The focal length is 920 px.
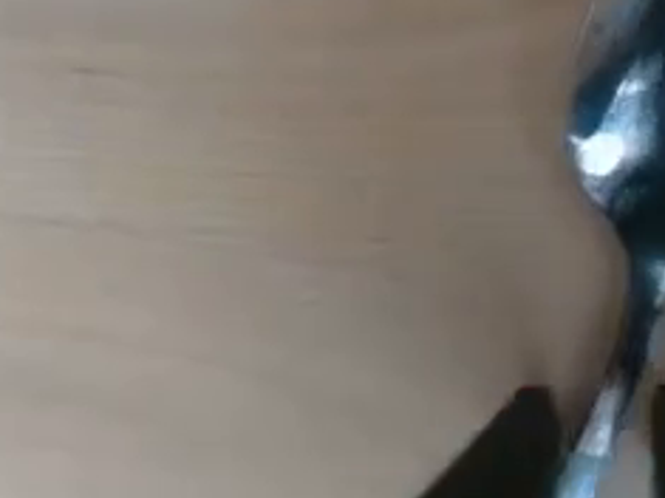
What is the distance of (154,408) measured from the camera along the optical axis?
98 millimetres

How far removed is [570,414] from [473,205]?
0.025m

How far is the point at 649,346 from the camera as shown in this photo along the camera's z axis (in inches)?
3.38

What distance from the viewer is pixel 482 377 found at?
90 millimetres

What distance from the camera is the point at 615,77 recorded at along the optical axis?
0.075m

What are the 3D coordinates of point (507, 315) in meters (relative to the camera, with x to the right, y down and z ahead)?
(0.017, 0.006, 0.087)

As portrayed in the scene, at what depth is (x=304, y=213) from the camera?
87 mm

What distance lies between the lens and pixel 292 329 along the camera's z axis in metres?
0.092

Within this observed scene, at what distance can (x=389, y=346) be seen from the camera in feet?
0.297

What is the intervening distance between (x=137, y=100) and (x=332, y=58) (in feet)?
0.058

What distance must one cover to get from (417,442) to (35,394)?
0.039 metres

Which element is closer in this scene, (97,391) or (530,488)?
(530,488)

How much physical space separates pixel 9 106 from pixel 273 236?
25mm

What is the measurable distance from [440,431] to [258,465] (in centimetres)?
2.0

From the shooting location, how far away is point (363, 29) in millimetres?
80

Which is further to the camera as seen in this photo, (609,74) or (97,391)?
(97,391)

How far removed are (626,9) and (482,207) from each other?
0.069ft

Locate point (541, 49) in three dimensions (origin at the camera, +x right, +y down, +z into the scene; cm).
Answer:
(1.8, -1.7, 7.7)

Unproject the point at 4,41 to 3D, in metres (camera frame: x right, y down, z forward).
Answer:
(-0.027, -0.018, 0.086)

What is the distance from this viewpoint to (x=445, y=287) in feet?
0.285
